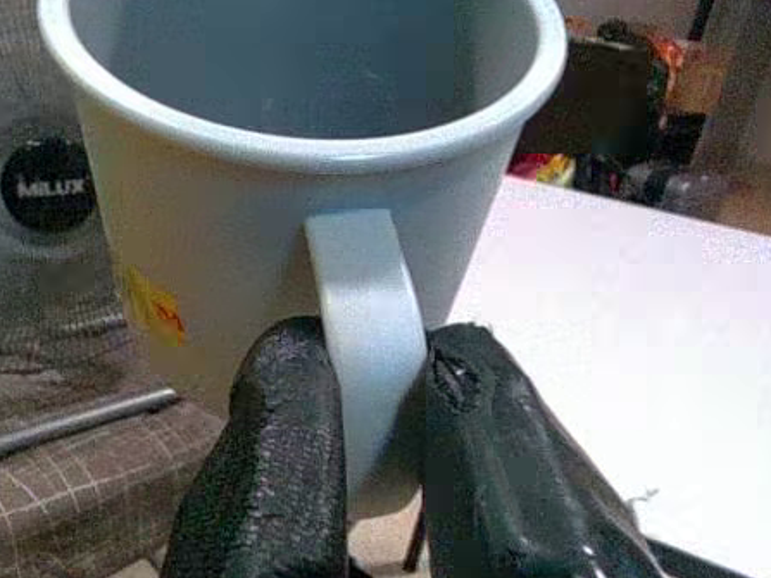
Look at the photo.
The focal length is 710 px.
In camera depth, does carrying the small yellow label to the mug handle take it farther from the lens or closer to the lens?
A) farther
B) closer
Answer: B
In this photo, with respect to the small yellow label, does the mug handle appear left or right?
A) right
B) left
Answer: A
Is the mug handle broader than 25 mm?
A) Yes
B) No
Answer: B
